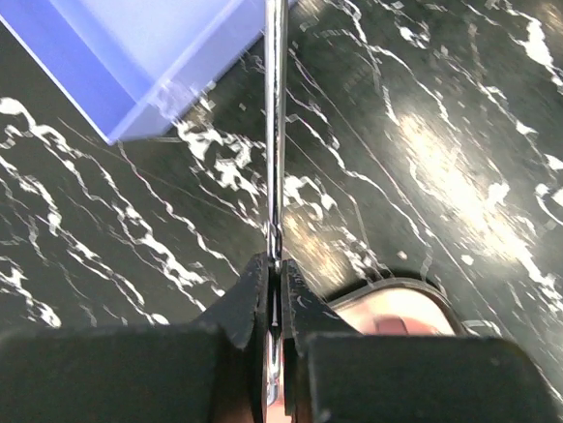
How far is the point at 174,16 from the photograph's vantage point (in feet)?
0.91

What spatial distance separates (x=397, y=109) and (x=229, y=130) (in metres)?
0.13

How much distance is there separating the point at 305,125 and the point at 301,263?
113 millimetres

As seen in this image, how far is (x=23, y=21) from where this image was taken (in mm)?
244

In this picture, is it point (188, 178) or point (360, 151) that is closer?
point (360, 151)

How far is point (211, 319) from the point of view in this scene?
8.3 centimetres

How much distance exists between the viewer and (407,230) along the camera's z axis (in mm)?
293

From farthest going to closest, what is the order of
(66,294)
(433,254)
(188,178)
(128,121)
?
(66,294) > (188,178) > (433,254) > (128,121)

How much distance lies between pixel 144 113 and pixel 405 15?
0.613 feet

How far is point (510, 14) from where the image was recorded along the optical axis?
24.4cm

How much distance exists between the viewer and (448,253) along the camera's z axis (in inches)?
11.50

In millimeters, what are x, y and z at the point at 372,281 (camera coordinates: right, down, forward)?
(75, 57, 308)

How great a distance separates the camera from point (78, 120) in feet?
1.04

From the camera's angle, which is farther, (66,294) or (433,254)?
(66,294)

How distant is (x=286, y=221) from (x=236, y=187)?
0.05 m

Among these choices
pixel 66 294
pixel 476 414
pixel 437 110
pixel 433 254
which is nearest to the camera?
pixel 476 414

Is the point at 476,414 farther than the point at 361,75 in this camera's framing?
No

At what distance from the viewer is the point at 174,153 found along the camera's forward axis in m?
0.31

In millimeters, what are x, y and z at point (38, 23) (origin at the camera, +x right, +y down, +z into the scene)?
(-165, -127, 255)

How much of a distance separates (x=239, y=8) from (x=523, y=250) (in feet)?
0.86

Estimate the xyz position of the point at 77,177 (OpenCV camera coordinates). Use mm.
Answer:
(-180, -30, 333)

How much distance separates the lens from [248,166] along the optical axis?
0.30 m

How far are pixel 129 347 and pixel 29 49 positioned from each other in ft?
0.89
